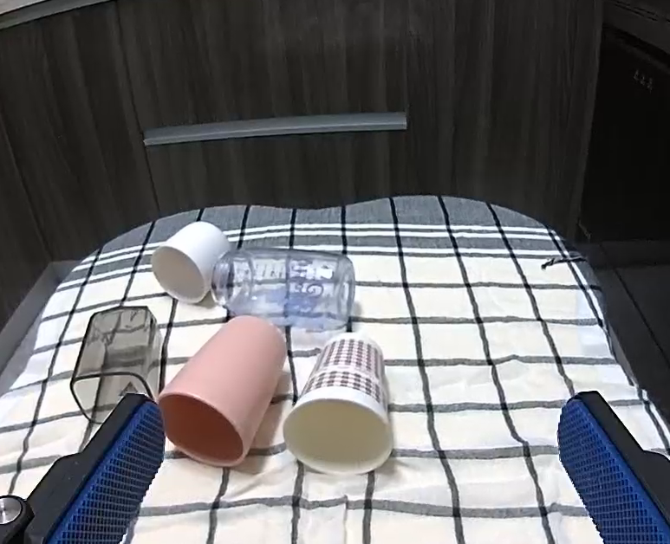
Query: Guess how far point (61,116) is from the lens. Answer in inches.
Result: Roughly 43.8in from the viewpoint.
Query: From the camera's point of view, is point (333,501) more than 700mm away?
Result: no
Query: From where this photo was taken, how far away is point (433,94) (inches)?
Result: Roughly 41.2in.
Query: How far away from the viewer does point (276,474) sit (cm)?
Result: Roughly 36.2cm from the viewpoint.
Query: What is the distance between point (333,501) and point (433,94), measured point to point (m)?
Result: 0.901m
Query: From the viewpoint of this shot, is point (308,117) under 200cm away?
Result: yes
